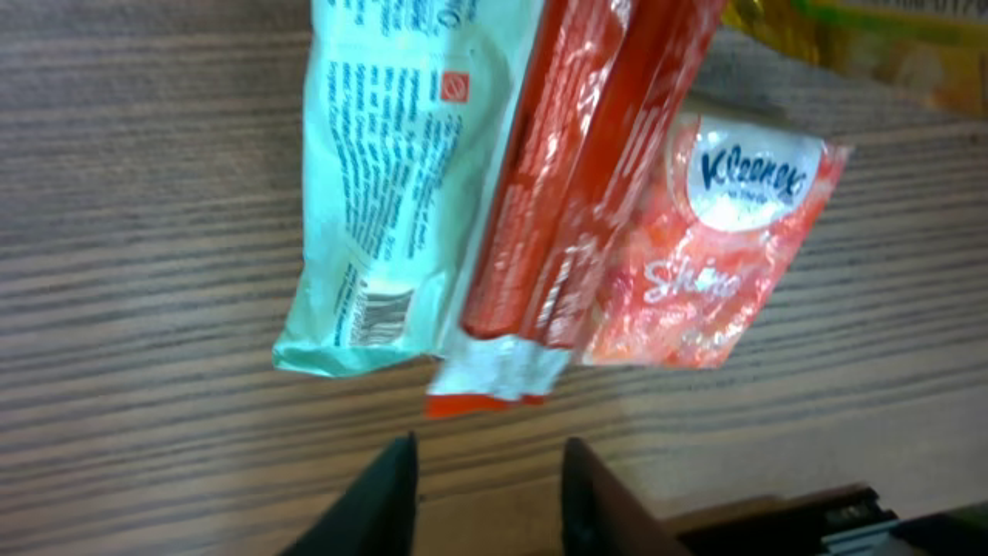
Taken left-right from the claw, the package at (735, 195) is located 2.3 inches right.
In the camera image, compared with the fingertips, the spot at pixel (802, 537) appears lower.
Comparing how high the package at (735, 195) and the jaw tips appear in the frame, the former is higher.
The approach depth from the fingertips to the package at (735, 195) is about 1.8 inches.
